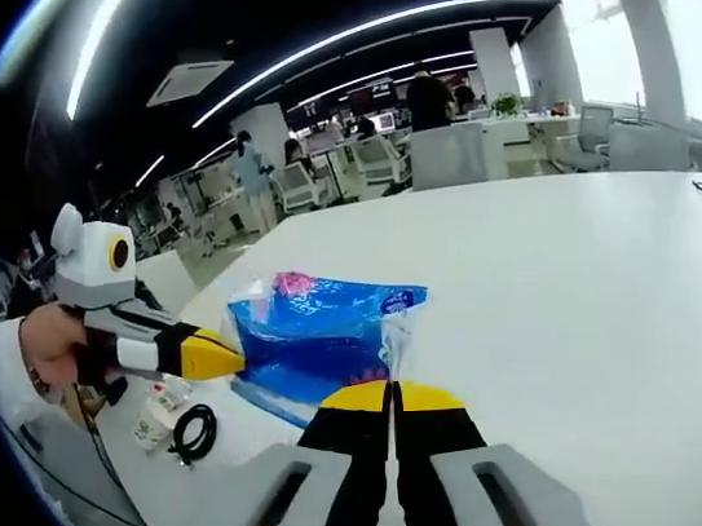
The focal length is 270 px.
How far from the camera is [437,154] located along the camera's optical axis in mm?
1419

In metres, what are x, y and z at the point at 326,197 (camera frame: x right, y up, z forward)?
(-0.312, 0.810, 3.305)

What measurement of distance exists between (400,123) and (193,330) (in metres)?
3.519

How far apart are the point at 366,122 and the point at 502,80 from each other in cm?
371.1

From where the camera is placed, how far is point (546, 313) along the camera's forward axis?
313 mm

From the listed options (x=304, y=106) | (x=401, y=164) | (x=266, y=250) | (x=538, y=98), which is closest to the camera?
(x=266, y=250)

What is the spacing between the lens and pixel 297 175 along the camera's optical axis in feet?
9.791

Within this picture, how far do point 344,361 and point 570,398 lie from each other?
0.261 m

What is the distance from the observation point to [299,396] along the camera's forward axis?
0.511 ft

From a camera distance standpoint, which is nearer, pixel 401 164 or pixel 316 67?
pixel 401 164

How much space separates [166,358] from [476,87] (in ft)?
19.989

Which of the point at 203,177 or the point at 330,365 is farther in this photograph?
the point at 203,177

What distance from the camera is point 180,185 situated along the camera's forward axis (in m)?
4.587

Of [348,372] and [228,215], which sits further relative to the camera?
[228,215]

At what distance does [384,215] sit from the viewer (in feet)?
2.817

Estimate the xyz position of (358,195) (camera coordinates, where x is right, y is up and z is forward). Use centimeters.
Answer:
(10.3, 97.8, 390.4)

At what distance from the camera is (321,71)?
180.15 inches

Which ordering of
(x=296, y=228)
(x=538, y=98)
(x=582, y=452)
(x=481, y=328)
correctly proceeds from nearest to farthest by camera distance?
(x=582, y=452)
(x=481, y=328)
(x=296, y=228)
(x=538, y=98)

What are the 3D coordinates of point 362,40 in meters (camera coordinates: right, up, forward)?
(0.056, 4.000, 3.728)

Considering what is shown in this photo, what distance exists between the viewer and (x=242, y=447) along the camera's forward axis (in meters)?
0.296

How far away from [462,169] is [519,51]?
5.363 metres

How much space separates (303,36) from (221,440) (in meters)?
4.298

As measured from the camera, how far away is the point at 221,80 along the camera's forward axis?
10.574 feet
